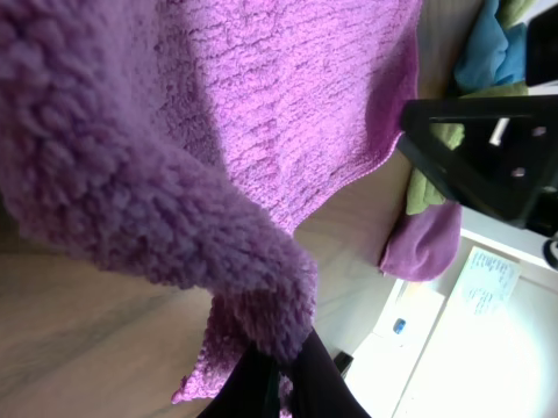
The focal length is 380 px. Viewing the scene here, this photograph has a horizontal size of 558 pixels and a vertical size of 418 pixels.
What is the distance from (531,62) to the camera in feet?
0.728

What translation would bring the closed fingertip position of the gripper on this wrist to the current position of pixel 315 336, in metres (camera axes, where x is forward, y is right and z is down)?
(-0.011, 0.008, -0.005)

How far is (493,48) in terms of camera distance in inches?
17.26

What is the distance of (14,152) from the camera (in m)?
0.063

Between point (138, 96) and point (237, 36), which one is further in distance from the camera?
point (237, 36)

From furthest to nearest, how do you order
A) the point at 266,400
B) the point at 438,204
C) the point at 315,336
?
the point at 438,204 > the point at 315,336 > the point at 266,400

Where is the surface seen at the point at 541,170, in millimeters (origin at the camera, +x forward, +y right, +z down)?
(173, 122, -18)

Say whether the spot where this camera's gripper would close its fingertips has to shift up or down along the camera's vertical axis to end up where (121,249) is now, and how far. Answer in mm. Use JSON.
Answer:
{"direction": "up", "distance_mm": 26}

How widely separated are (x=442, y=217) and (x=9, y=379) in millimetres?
535

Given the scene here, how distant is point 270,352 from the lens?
0.078 m

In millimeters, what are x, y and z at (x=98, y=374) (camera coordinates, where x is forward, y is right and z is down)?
(123, -59, 54)

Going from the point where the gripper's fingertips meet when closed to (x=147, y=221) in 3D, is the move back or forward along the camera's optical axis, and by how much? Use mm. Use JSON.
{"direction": "back", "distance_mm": 26}

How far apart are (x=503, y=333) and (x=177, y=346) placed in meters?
3.699

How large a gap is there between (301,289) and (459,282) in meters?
3.704

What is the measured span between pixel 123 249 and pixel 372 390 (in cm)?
378.5

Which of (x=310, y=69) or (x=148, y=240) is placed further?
(x=310, y=69)

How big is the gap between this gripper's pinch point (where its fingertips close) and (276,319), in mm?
15

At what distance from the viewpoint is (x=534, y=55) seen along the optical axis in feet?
0.725

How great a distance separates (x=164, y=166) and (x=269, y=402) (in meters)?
0.047

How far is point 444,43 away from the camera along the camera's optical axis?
14.24 inches

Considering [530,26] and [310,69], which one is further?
[530,26]

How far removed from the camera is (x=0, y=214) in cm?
7.8

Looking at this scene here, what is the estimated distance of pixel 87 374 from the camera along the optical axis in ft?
0.391

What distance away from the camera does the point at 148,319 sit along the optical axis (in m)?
0.135

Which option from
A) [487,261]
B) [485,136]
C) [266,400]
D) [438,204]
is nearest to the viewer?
[266,400]

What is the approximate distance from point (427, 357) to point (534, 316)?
94.1cm

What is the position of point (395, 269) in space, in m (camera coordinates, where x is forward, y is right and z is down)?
(0.548, 0.170, 0.089)
